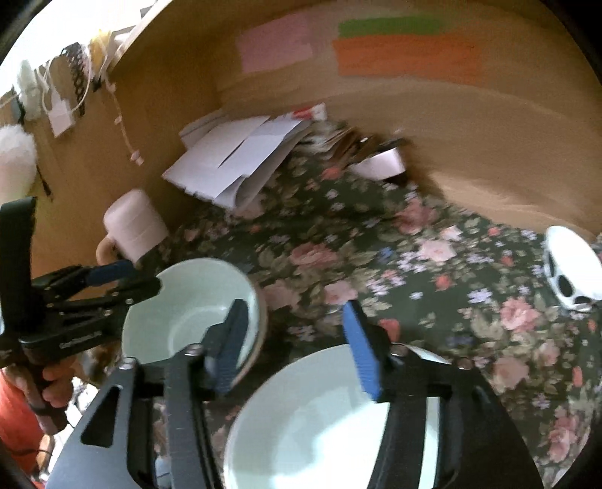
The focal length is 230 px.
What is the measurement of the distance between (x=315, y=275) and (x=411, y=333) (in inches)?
5.11

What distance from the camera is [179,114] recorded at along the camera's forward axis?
1.088 feet

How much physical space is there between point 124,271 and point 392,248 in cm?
30.9

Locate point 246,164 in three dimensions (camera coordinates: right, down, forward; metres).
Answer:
(-0.052, -0.092, 0.237)

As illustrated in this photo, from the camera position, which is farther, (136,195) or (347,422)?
(136,195)

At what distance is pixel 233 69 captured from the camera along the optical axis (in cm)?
32.8

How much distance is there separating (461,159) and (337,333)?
0.956ft

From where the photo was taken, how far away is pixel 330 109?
31.4 centimetres

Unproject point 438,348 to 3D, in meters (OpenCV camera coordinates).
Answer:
(0.133, 0.091, 0.171)

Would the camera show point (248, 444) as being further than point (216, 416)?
No

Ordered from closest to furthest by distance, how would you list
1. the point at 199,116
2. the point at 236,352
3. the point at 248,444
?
the point at 236,352 < the point at 248,444 < the point at 199,116

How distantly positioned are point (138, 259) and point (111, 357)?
167 mm

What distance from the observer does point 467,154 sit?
24.0cm

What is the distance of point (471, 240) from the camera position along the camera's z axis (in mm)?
258

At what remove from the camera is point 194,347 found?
7.7 cm

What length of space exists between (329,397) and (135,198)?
325 mm

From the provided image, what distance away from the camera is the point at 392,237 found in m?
0.284

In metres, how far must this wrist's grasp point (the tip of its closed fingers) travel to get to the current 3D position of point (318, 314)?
0.112

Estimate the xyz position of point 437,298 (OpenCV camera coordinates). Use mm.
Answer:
(151, 52, 208)

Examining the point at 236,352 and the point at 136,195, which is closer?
the point at 236,352

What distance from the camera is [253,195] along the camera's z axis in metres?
0.253

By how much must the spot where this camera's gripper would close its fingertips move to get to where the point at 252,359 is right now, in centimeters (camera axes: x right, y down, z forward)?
(-3.2, 4.6, 3.0)

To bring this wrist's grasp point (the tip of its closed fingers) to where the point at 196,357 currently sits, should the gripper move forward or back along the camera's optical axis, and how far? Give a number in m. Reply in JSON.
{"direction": "back", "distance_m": 0.057}

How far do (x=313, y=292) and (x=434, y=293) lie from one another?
135 millimetres

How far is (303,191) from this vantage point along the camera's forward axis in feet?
0.928

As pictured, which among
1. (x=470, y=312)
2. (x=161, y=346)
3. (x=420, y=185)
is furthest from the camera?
(x=420, y=185)

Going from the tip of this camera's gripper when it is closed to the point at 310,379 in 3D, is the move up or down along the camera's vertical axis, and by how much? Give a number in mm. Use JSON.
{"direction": "down", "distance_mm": 66}
